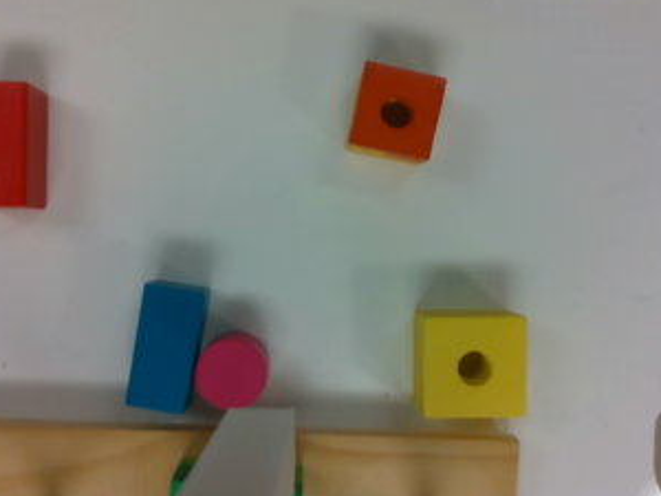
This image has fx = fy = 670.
How far is point 459,157 from where the picture was taken? Use metres. Roughly is fine.

0.36 metres

I need the actual distance from point 261,27 to point 547,245, not the on-screen one. Use metres. Roughly is fine.

0.19 metres

Please tell me the depth of point 547,245 as seen from the camera. Use metres. Roughly is fine.

0.36 metres

distance camera point 580,120
Use metres. Roughly is fine.

0.36 metres

How far does the camera sit from point 655,76? Use metres. Roughly is fine.

0.36 metres

